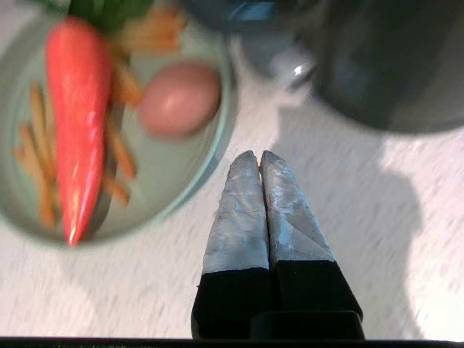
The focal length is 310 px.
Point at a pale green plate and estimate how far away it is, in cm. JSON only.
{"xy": [2, 193], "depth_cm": 24.3}
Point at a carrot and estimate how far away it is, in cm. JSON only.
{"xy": [77, 125], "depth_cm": 21.0}
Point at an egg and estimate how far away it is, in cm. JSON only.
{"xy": [180, 99], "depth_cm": 19.8}
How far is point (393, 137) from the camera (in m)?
0.19
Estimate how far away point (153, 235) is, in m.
0.22
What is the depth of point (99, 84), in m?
0.22
